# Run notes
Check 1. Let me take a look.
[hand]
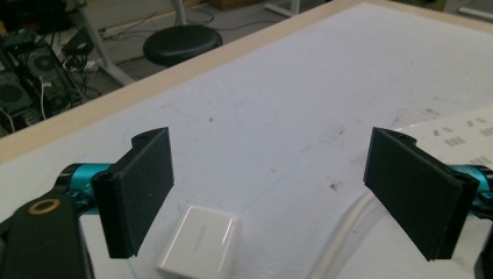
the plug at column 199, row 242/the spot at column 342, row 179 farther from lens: The spot at column 342, row 179
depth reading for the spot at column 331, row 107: 31.5 cm
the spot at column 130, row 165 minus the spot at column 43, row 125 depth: -24.2 cm
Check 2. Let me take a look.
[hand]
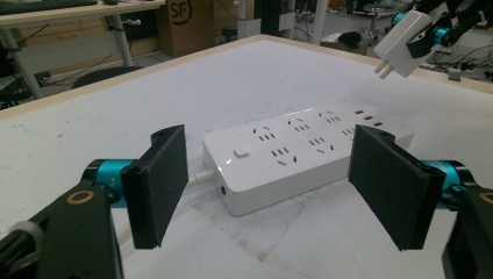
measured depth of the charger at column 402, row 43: 25.2 cm
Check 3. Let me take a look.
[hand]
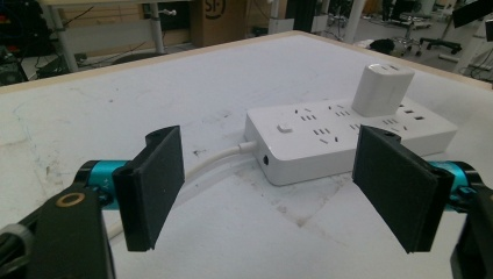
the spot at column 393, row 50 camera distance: 220.0 cm
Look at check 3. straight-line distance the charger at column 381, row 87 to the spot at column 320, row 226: 15.6 cm
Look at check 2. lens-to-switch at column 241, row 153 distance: 22.5 cm
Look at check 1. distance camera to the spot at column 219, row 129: 29.0 cm
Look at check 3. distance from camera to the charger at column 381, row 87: 25.2 cm
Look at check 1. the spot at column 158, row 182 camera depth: 8.9 cm
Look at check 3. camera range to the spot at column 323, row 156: 21.5 cm
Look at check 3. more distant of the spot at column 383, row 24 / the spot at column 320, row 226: The spot at column 383, row 24
